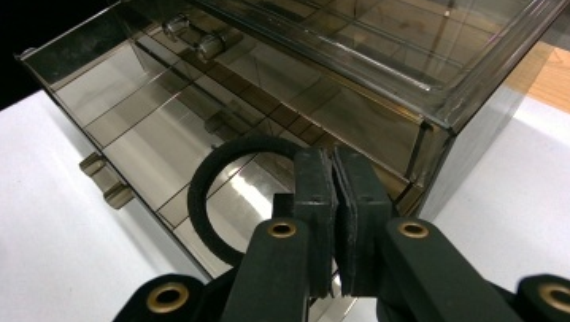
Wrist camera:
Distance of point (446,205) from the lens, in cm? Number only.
18.5
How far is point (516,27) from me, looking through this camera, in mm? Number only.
104
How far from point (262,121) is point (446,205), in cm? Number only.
11.0
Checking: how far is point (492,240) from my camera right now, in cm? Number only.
17.2
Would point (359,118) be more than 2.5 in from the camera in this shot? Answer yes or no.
Yes.
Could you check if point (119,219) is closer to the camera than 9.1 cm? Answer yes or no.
No.
